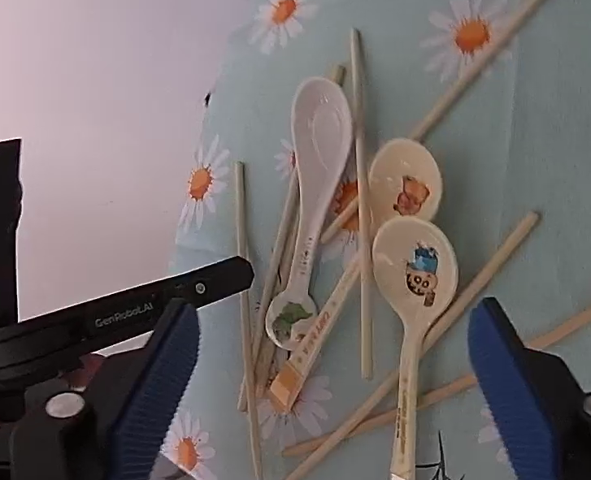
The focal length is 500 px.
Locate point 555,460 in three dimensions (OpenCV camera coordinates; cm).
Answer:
(4.1, 3.7, 6.8)

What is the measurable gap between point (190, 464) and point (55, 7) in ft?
4.38

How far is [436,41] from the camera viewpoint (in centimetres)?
23.7

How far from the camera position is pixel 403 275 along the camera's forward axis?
0.23m

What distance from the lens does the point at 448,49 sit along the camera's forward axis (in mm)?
232

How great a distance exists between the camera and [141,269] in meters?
1.57

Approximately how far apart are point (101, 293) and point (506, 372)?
1531mm

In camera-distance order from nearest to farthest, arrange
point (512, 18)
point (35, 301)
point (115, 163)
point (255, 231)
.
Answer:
1. point (512, 18)
2. point (255, 231)
3. point (35, 301)
4. point (115, 163)

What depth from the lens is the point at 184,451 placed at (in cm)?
30.8

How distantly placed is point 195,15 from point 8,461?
5.554ft

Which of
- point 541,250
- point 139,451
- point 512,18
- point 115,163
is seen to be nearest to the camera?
point 139,451

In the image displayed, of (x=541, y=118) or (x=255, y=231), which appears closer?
(x=541, y=118)

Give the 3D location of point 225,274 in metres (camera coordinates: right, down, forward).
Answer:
(-0.037, 0.018, 0.262)

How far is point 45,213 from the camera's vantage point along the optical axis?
1.29 metres

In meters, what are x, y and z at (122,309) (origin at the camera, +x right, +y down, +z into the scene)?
(-0.070, 0.029, 0.193)

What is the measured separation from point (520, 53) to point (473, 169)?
0.06 m

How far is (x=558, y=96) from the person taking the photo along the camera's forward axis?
0.19 metres

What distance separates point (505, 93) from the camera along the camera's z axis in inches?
8.18

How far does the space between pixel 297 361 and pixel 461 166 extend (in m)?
0.12

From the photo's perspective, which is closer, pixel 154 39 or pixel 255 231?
pixel 255 231

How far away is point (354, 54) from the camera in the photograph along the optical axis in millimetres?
269

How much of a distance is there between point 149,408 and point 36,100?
54.19 inches

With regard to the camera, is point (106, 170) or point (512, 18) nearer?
point (512, 18)
